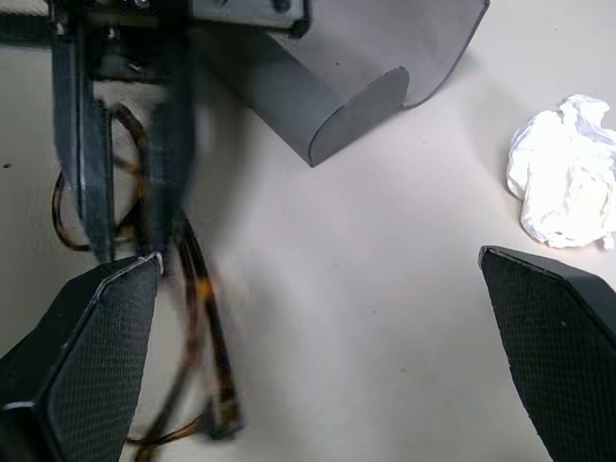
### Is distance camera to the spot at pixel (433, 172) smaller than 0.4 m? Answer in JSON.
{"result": true}

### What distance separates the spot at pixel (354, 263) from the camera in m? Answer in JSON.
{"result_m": 0.181}

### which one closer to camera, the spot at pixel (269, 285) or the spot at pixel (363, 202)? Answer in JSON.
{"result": "spot at pixel (269, 285)"}

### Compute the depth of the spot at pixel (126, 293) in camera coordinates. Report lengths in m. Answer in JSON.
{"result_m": 0.079}

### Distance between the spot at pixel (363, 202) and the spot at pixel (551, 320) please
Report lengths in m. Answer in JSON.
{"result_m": 0.125}

